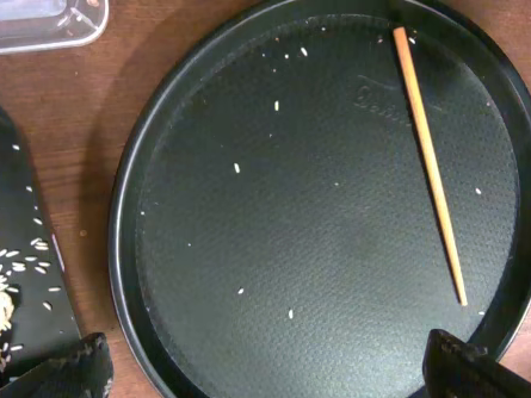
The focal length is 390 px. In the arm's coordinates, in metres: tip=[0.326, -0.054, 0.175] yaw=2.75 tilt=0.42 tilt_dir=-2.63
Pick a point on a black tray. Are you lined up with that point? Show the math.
Black tray: pixel (297, 231)
Going straight down, the gripper lands at: (198, 231)
Offset right in the image ≈ 0.074 m
Offset up in the image ≈ -0.003 m
Image right, in the arm's axes = (cos(yaw), sin(yaw)) = (cos(2.75), sin(2.75)) = (-0.924, 0.382)
Image up, in the arm's axes = (-sin(yaw), cos(yaw)) = (-0.382, -0.924)
Move = offset right × image right + offset up × image up = 0.074 × (-0.924, 0.382) + (-0.003) × (-0.382, -0.924) = (-0.067, 0.031) m
New position = tip + move = (0.326, -0.054) + (-0.067, 0.031) = (0.259, -0.023) m
Distance to move = √((-0.067)² + 0.031²) = 0.074 m
Lined up (within 0.02 m)? 0.074 ≥ 0.02, so no
